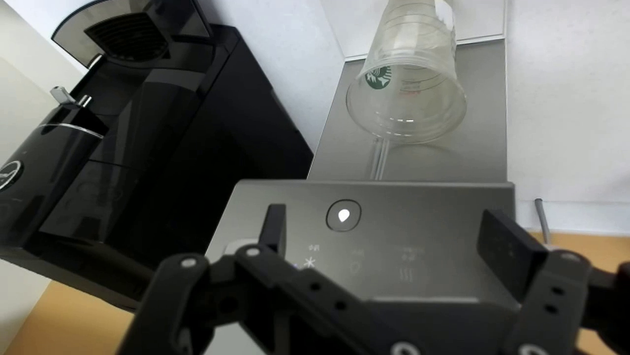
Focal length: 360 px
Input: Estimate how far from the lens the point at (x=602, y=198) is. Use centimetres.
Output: 58.1 centimetres.
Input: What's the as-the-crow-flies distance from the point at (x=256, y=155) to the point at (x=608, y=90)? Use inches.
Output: 17.5 inches.
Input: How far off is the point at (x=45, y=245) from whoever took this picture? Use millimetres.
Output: 337 millimetres.
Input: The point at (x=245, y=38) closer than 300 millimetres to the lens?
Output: No.
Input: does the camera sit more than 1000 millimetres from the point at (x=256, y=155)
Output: No.
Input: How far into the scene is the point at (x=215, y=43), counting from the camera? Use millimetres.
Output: 469 millimetres.
